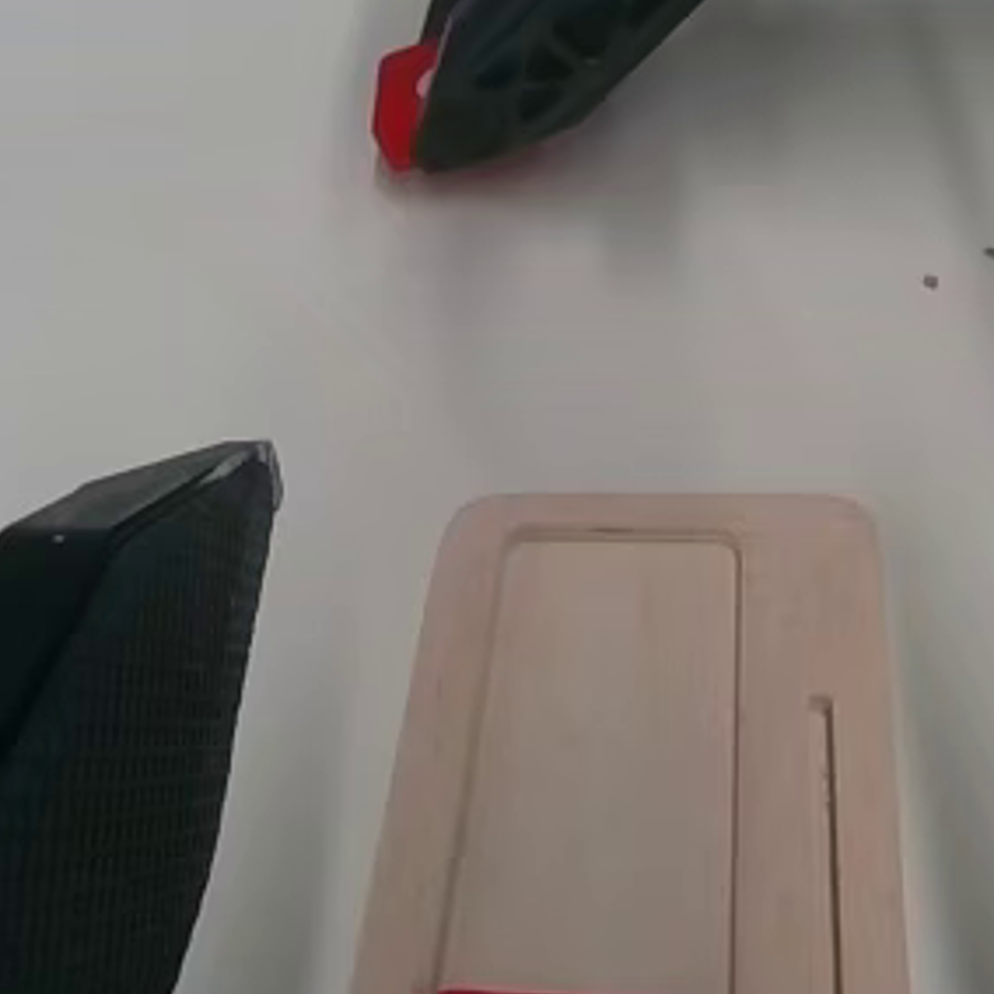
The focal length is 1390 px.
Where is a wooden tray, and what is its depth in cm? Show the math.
Location: (645, 775)
Endpoints: (383, 845), (897, 845)
Size in pixels = 897 - 383 = 514 px
True size ~ 6.0 cm
Distance from the camera = focal length * true size / size in pixels = 1390 * 6.0 / 514 = 16.2 cm
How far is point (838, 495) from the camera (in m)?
0.199
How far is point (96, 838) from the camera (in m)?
0.072
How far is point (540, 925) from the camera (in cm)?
15.5
